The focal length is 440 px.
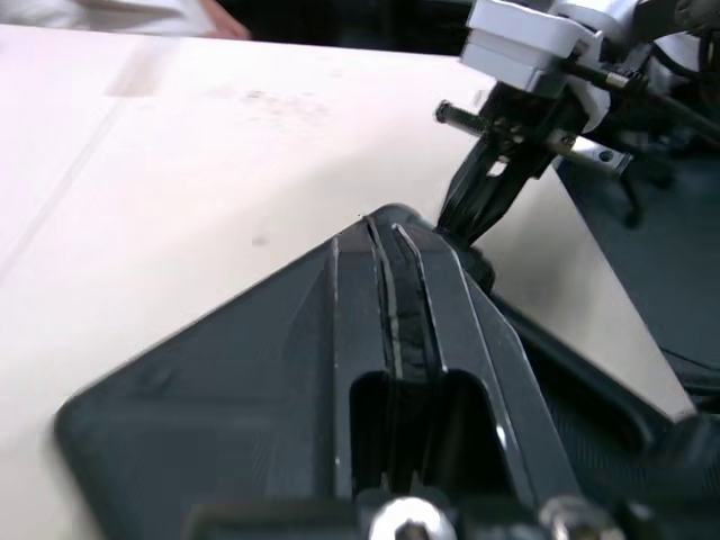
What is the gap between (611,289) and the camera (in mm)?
310

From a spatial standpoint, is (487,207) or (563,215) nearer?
(487,207)

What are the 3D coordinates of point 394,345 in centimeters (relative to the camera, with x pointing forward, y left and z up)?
(6.1, -0.5, -1.0)

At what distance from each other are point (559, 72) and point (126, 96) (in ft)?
1.603

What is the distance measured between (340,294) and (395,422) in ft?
0.068

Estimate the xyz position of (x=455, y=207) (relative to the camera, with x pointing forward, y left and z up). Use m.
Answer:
(0.249, -0.053, 0.035)

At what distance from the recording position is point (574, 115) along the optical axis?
0.224 m

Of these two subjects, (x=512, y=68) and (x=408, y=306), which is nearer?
(x=408, y=306)

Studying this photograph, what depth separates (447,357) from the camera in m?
0.058

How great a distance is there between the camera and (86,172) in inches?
15.35

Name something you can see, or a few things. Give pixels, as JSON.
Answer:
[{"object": "lid", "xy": [226, 394]}]

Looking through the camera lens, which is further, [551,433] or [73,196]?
[73,196]

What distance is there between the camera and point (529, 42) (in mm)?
171

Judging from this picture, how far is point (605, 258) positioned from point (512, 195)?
5.51 inches

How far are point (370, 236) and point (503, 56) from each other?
14.6 centimetres

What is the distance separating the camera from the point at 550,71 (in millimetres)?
178

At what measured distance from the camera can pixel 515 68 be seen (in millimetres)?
185

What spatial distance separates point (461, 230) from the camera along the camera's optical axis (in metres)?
0.252
